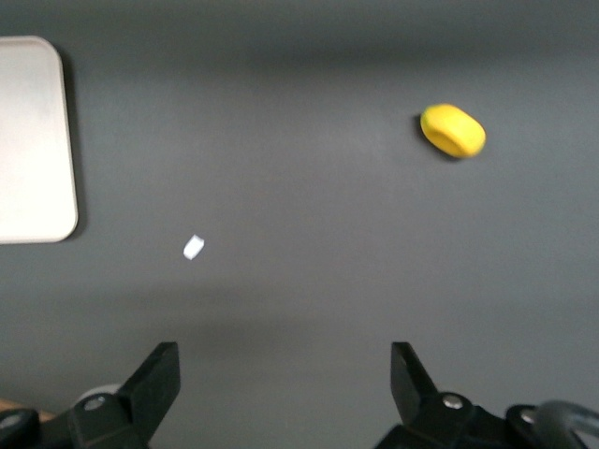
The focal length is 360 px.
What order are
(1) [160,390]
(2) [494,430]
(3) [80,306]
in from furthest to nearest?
(3) [80,306]
(1) [160,390]
(2) [494,430]

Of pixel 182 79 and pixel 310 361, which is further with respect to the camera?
pixel 310 361

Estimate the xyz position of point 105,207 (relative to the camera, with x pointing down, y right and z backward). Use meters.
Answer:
(-0.025, -0.272, -0.491)

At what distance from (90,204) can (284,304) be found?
0.987 ft

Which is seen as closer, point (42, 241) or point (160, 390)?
point (160, 390)

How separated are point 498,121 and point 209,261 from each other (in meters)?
0.436

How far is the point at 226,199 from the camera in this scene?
0.491 metres

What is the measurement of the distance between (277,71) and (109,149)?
0.250 meters

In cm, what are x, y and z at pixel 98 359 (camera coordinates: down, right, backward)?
(19.2, -29.3, -51.0)

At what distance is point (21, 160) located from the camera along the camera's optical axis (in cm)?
48.3

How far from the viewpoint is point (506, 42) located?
0.470 metres

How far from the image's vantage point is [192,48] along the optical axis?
0.474 meters

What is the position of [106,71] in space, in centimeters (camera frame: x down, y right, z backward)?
(-20.5, -26.3, -47.6)

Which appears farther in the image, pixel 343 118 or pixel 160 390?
pixel 343 118

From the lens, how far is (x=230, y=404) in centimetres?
51.6

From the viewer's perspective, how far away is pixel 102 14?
1.542 ft

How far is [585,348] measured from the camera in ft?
1.674

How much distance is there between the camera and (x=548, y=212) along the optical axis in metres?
0.492

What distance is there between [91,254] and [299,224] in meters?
0.292

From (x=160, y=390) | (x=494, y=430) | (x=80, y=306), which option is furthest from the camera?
(x=80, y=306)

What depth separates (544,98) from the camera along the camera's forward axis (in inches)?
18.78

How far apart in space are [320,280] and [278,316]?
78 mm

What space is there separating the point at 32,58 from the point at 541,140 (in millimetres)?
689
